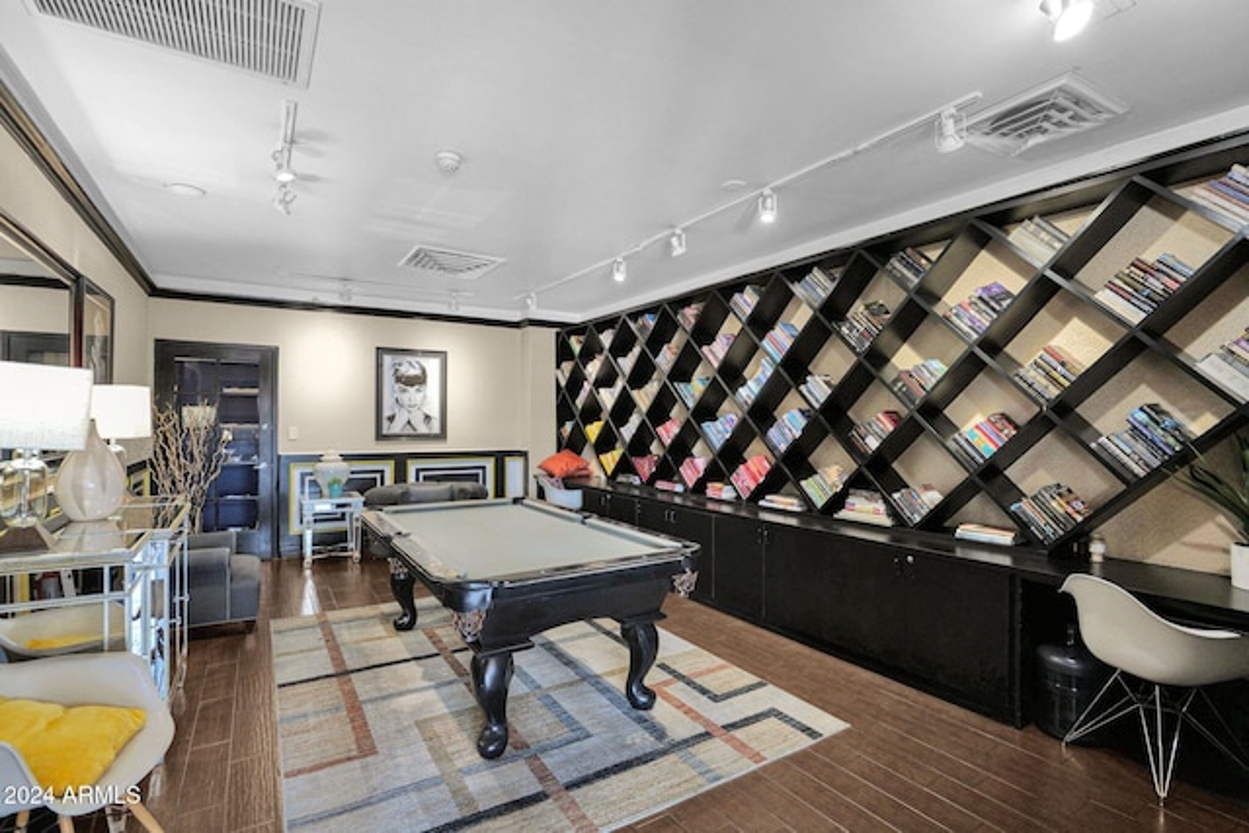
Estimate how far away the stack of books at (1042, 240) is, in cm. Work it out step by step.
Edges: (1019, 222), (1056, 253)
Physical size ≈ 25.5 cm
Size in pixels = √((1056 - 1019)² + (253 - 222)²) = 48 px
Focal length ≈ 600 px
Distance = focal length · physical size / size in pixels = 600 · 25.5 / 48 = 318.8 cm
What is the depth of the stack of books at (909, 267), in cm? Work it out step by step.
Edges: (921, 250), (897, 278)
Physical size ≈ 23.6 cm
Size in pixels = √((921 - 897)² + (278 - 250)²) = 37 px
Distance = focal length · physical size / size in pixels = 600 · 23.6 / 37 = 382.7 cm
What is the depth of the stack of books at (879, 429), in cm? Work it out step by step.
Edges: (857, 447), (895, 410)
Physical size ≈ 35.4 cm
Size in pixels = √((895 - 857)² + (447 - 410)²) = 53 px
Distance = focal length · physical size / size in pixels = 600 · 35.4 / 53 = 400.8 cm
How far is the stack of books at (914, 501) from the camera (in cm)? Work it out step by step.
Edges: (902, 517), (934, 486)
Physical size ≈ 27.6 cm
Size in pixels = √((934 - 902)² + (517 - 486)²) = 45 px
Distance = focal length · physical size / size in pixels = 600 · 27.6 / 45 = 368.0 cm
